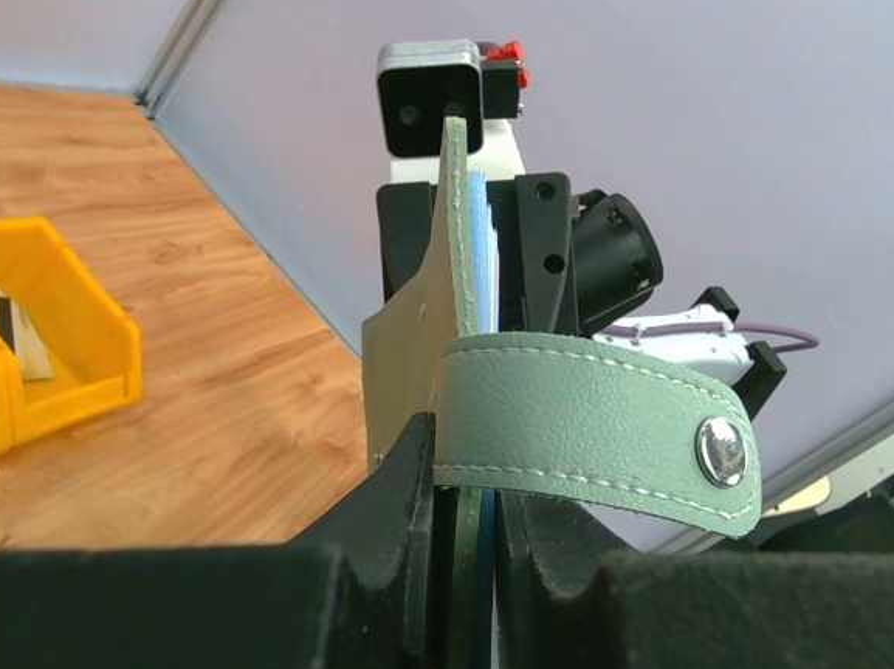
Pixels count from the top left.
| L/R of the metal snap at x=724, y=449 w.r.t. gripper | Right |
